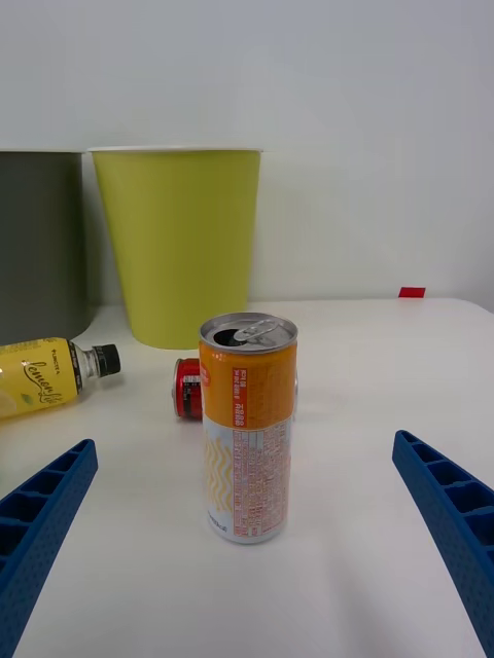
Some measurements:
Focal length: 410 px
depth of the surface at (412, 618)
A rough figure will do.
Estimated at 206 mm.
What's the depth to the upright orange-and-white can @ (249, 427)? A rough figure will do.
Close to 207 mm.
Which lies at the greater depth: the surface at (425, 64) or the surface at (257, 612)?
The surface at (425, 64) sits farther back.
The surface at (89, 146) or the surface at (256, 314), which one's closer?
The surface at (256, 314) is closest.
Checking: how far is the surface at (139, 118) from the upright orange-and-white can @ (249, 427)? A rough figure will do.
About 501 mm apart.
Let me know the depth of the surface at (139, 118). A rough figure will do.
547 mm, roughly.
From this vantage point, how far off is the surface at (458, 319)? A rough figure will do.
I'd estimate 601 mm.
